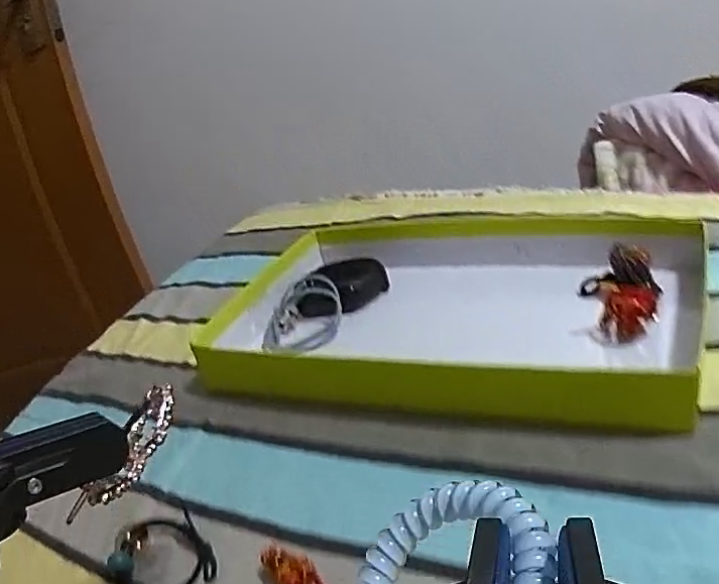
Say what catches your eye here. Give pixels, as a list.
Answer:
- blue coil band [432, 523]

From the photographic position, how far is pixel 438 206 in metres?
0.526

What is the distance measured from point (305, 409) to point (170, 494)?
0.086 metres

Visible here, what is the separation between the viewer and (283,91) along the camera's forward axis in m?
1.345

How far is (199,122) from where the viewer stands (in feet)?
4.525

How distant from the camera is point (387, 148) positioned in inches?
55.16

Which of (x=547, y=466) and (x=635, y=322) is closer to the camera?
(x=547, y=466)

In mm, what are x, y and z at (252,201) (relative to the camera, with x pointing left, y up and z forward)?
(259, 216, 1459)

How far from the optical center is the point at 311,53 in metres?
1.307

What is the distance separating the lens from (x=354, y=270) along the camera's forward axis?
0.417 m

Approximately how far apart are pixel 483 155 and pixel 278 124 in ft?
1.559

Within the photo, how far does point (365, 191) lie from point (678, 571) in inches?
51.72

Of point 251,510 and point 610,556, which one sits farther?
point 251,510

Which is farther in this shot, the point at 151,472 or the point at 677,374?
the point at 151,472

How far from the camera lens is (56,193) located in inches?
42.84

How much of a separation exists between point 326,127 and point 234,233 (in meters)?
0.817

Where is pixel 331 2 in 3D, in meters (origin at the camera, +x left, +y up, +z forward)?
(0.094, 0.627, 1.257)

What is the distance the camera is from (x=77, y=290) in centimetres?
118.7
